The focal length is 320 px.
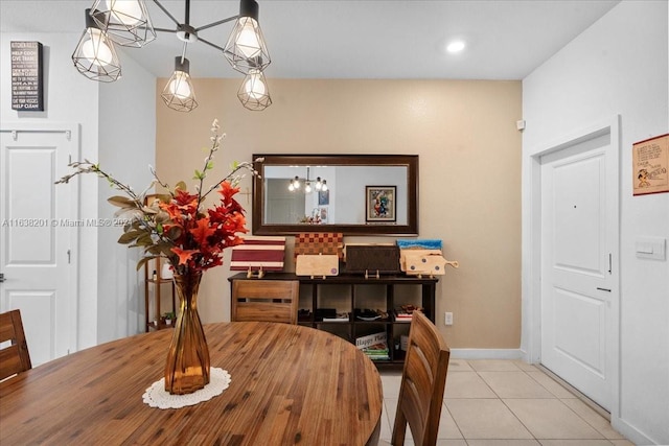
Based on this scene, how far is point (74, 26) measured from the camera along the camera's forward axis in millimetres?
2449

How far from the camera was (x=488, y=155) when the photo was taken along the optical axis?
3.19m

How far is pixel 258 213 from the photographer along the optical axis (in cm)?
316

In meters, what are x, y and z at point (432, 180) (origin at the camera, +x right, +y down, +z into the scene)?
(0.97, -0.43, 3.19)

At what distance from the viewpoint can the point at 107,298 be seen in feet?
8.74

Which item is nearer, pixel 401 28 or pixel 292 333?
pixel 292 333

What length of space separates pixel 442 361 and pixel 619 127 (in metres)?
2.22

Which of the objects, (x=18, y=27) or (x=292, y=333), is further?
(x=18, y=27)

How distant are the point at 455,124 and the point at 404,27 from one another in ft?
3.81

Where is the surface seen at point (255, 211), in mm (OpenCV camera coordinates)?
(-777, -113, 3164)

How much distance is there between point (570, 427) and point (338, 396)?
2070 mm

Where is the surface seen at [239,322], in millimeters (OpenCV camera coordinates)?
(-543, 570, 1845)

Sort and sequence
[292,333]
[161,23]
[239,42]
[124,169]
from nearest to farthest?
[239,42]
[292,333]
[161,23]
[124,169]

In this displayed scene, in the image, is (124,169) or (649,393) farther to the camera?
(124,169)

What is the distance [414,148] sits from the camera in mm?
3199

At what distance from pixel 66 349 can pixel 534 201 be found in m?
4.22

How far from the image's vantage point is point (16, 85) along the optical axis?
2.51m

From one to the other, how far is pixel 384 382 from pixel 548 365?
1.54 meters

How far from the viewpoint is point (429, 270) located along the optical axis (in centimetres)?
289

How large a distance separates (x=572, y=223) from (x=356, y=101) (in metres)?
2.18

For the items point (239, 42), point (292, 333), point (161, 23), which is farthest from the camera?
point (161, 23)

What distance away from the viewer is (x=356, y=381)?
1.10m

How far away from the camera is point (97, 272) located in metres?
2.56
